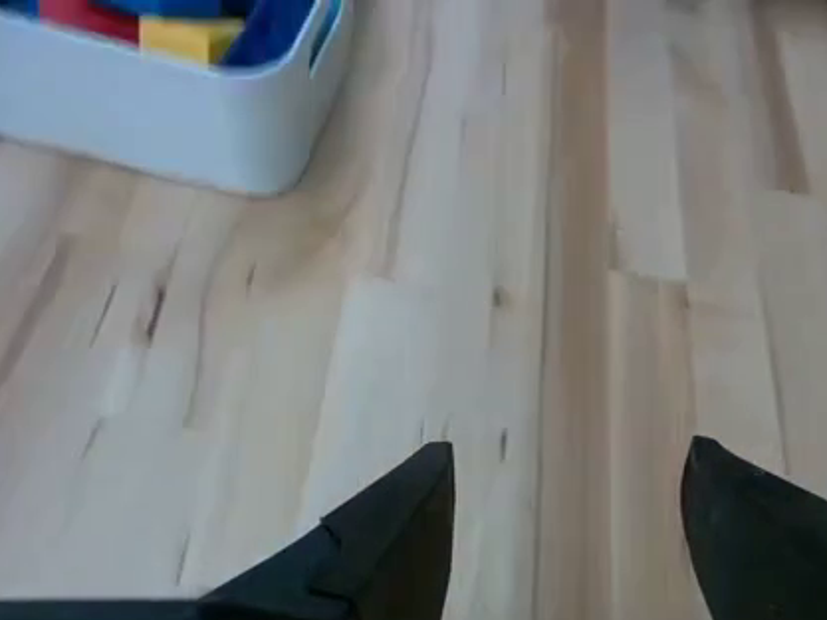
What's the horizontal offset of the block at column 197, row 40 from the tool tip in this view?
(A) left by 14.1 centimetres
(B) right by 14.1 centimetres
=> (A) left by 14.1 centimetres
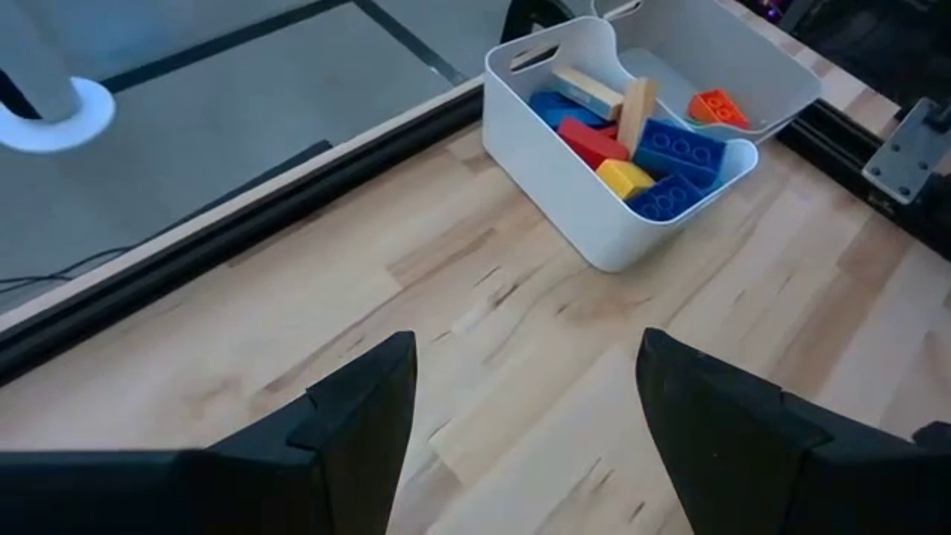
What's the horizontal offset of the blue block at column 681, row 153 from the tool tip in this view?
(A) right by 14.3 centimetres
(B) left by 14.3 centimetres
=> (A) right by 14.3 centimetres
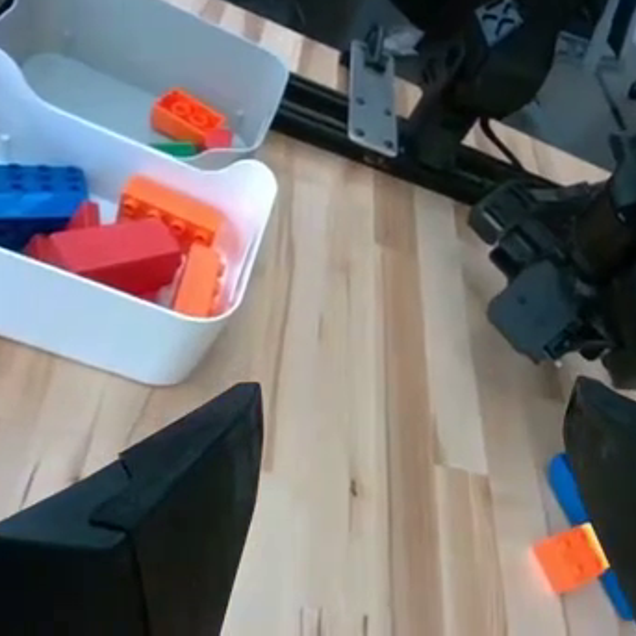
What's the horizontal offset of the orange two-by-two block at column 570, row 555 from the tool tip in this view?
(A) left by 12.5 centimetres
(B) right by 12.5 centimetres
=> (B) right by 12.5 centimetres
